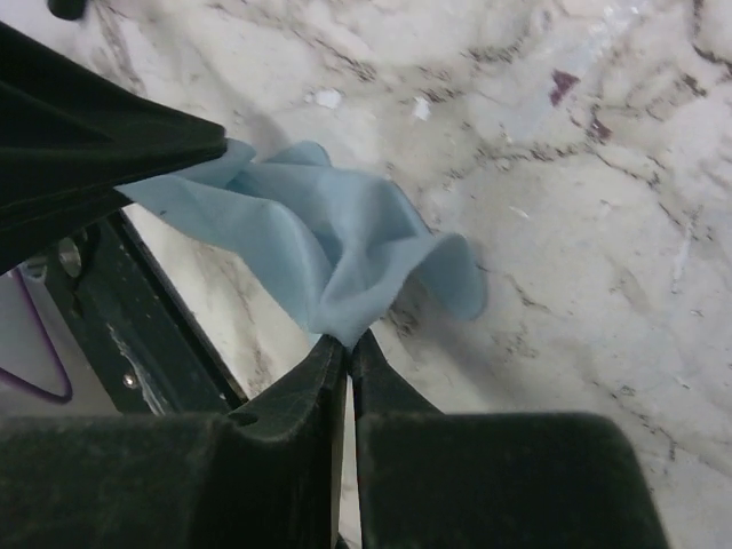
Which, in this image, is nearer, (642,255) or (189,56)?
(642,255)

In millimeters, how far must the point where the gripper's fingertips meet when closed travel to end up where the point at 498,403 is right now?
59

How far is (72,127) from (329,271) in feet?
0.265

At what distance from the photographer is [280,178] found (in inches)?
6.58

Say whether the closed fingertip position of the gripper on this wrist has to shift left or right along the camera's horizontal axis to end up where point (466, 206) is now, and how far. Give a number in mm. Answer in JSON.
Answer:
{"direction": "right", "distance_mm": 39}

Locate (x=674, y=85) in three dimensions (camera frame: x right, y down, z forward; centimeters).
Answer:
(7.8, -4.9, 11.3)

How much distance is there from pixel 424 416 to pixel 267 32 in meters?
0.197

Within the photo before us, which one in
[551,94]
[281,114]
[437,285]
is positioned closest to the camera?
[551,94]

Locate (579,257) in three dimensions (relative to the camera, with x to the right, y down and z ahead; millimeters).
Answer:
(63, -6, 135)

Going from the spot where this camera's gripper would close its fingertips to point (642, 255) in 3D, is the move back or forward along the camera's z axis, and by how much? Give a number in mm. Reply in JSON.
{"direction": "back", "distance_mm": 24}

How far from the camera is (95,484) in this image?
1.19 inches

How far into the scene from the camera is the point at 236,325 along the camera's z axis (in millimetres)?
240

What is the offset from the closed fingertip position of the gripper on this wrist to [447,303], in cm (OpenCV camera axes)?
(3.4, -1.0, 1.4)

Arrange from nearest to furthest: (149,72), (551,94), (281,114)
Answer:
(551,94), (281,114), (149,72)

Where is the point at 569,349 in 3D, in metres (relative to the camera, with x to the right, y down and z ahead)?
(0.064, 0.023, 0.142)

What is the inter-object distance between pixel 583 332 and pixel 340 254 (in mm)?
81

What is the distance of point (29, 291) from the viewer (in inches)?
15.91

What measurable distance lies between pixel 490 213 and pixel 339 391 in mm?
78

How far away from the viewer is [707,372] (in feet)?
0.400

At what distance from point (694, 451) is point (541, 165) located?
9.4 cm

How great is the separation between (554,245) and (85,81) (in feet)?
0.494

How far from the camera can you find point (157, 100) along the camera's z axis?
240 millimetres

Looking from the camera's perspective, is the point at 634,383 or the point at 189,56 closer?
the point at 634,383

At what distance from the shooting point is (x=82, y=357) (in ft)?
1.191

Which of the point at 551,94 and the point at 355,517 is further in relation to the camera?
the point at 551,94

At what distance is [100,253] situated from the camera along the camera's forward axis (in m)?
0.315

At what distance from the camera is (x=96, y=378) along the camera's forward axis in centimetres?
35.5
